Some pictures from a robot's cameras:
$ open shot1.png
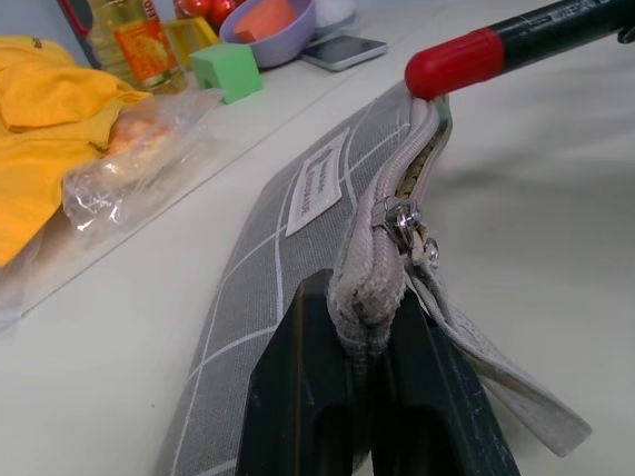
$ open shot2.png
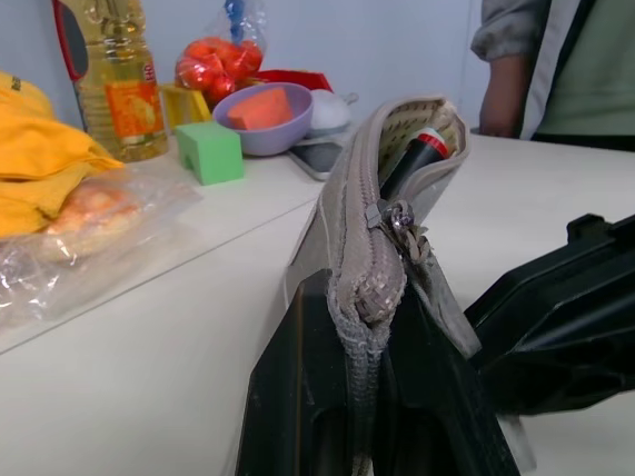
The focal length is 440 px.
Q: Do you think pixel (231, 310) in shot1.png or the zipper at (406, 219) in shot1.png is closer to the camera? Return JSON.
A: {"answer": "zipper at (406, 219) in shot1.png"}
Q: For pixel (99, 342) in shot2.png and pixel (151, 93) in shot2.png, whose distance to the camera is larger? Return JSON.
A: {"answer": "pixel (151, 93) in shot2.png"}
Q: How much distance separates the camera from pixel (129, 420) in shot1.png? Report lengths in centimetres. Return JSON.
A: {"answer_cm": 16.1}
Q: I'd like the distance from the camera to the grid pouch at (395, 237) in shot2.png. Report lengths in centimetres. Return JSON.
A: {"answer_cm": 7.4}
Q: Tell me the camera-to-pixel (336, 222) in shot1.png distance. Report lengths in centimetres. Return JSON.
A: {"answer_cm": 13.6}
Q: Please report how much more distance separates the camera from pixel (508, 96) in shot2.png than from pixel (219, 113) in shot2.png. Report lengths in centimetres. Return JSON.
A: {"answer_cm": 15.5}
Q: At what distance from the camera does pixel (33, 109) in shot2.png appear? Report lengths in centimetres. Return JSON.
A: {"answer_cm": 36.4}
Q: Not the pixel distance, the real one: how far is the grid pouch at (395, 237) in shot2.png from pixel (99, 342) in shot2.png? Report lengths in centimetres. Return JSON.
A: {"answer_cm": 21.7}
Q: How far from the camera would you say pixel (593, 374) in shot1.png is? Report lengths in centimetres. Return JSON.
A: {"answer_cm": 12.7}
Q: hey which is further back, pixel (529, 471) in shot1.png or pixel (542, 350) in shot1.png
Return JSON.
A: {"answer": "pixel (542, 350) in shot1.png"}
